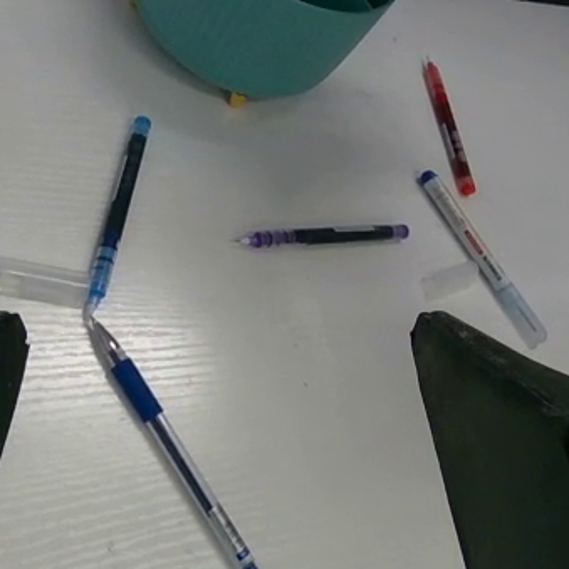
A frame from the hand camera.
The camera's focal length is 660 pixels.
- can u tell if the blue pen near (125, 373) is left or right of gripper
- left
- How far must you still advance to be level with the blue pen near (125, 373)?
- 6.1 cm
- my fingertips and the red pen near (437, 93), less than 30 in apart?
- yep
